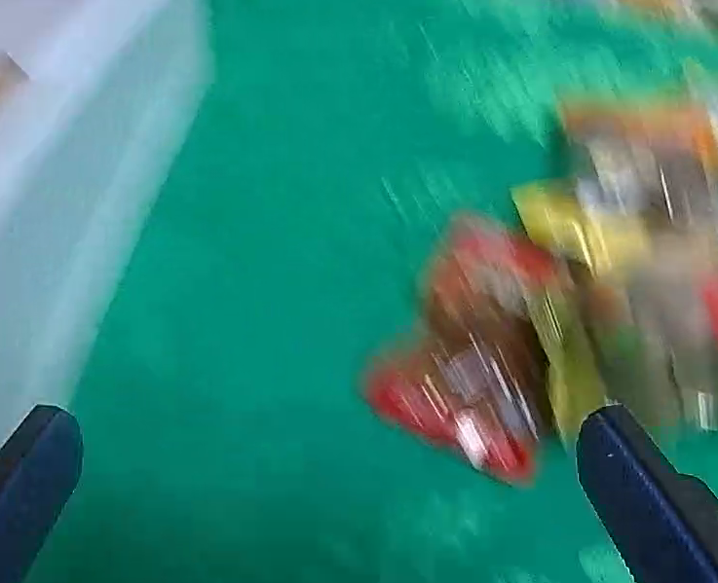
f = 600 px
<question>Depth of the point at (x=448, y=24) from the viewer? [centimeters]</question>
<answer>Around 46.8 centimeters.</answer>
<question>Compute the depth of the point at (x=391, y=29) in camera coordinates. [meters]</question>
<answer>Around 0.453 meters.</answer>
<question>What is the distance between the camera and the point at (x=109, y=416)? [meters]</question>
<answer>Around 0.223 meters.</answer>
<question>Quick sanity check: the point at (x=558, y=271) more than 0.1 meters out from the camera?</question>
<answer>Yes.</answer>
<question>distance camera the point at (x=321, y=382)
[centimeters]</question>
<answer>Around 24.4 centimeters.</answer>
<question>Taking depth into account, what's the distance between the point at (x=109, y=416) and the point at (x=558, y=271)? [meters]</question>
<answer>Around 0.213 meters.</answer>
